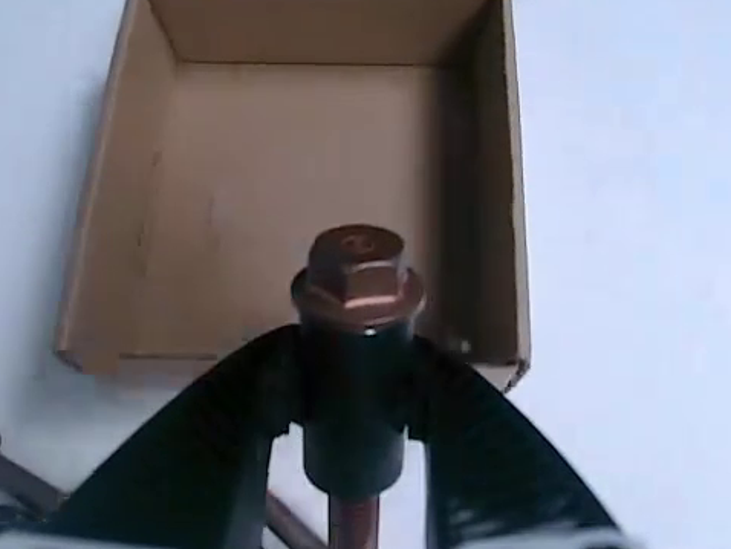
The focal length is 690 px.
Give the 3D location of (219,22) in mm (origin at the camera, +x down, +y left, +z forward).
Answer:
(-110, 64, 300)

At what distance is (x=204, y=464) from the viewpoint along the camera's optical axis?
0.096m

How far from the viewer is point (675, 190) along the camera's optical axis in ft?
0.944

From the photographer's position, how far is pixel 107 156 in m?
0.253

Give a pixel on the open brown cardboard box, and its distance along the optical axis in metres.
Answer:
(121, 191), 0.265 metres

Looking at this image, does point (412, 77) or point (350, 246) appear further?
point (412, 77)

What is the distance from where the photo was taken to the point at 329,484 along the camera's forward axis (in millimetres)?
141

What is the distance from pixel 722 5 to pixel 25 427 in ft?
1.165

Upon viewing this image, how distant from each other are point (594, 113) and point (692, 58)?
0.185 feet

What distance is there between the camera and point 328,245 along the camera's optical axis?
0.122 metres

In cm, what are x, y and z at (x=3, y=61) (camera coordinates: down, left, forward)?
(-10.1, 17.1, 32.8)

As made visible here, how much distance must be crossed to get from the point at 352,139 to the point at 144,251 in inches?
3.93

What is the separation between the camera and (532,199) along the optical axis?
28.9cm

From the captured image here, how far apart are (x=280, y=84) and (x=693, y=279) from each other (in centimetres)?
19.6

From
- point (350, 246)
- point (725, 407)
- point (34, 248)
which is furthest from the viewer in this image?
point (34, 248)

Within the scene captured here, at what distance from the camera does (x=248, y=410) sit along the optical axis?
109 millimetres

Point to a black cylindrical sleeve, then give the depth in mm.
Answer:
[352, 421], 128 mm

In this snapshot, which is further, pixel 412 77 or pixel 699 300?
pixel 412 77

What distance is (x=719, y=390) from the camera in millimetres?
257
